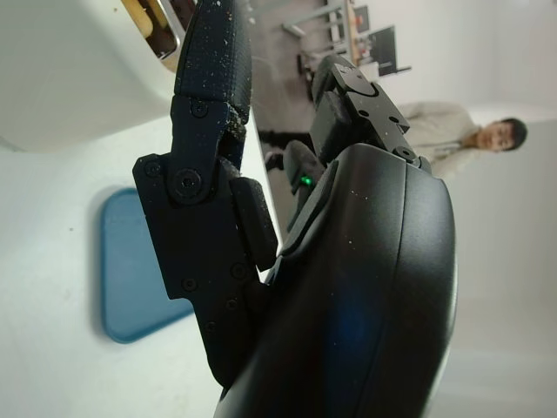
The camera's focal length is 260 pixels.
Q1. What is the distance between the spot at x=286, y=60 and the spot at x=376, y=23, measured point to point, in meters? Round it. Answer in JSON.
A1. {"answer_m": 1.04}

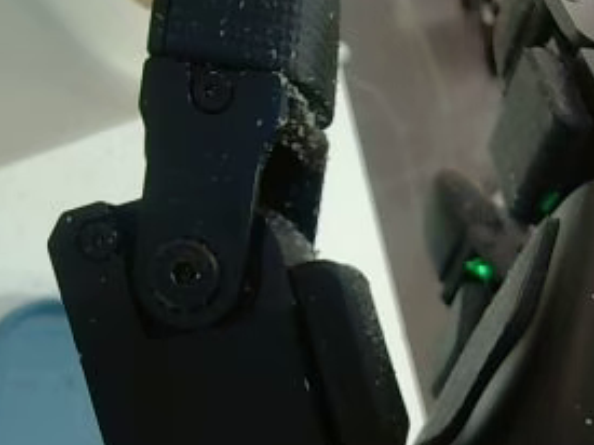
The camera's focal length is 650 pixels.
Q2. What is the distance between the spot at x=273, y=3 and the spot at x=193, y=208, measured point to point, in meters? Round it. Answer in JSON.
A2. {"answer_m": 0.03}

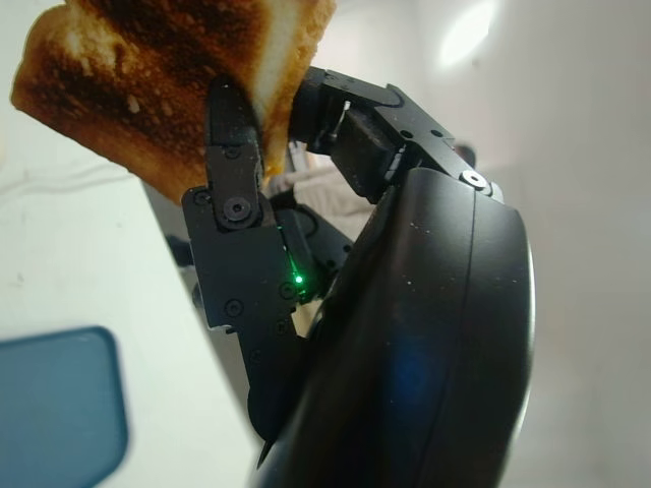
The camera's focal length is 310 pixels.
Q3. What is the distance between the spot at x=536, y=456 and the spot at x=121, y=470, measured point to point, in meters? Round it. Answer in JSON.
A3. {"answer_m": 3.33}

